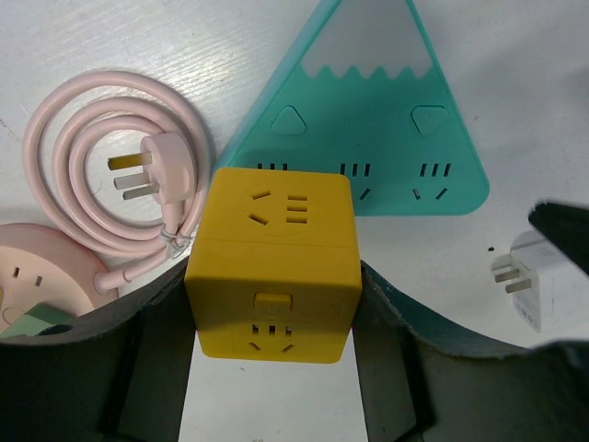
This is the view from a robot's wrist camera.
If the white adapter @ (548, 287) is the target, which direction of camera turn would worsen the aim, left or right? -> Left
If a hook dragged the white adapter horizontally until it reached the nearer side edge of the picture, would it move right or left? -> Right
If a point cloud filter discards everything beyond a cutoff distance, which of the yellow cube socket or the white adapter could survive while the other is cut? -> The yellow cube socket
